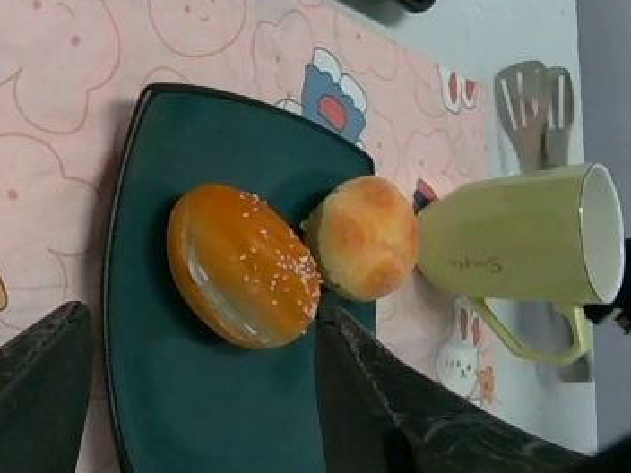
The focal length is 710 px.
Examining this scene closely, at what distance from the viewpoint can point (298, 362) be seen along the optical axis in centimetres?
35.9

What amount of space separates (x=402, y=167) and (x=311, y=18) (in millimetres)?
121

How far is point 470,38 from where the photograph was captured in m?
0.58

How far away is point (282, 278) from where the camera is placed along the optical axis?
0.29 meters

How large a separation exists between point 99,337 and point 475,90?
40.7 cm

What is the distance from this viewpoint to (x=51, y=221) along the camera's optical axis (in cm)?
26.3

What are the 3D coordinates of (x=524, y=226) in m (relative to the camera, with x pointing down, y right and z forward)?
(-0.006, 0.120, 0.426)

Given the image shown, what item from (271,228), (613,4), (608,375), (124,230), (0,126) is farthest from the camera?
(613,4)

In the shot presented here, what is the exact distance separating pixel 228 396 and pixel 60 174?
0.12 m

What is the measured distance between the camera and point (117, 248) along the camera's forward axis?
268mm

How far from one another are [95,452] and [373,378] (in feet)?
0.68

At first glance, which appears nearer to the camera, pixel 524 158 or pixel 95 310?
pixel 95 310

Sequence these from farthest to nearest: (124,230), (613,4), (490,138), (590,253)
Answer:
(613,4) > (490,138) > (590,253) > (124,230)

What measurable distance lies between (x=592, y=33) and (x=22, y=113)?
760mm

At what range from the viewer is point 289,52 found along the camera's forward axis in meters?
0.39

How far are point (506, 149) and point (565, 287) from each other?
0.733 ft

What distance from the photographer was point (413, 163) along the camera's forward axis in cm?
49.2

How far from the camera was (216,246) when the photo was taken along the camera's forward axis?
0.918 ft

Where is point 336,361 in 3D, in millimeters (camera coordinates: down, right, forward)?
(20, 3, 117)

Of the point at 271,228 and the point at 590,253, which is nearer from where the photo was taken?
the point at 271,228

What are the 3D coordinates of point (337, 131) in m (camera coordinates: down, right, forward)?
(-0.062, 0.012, 0.423)

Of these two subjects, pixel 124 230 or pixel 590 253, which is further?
pixel 590 253

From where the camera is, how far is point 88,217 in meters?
0.28
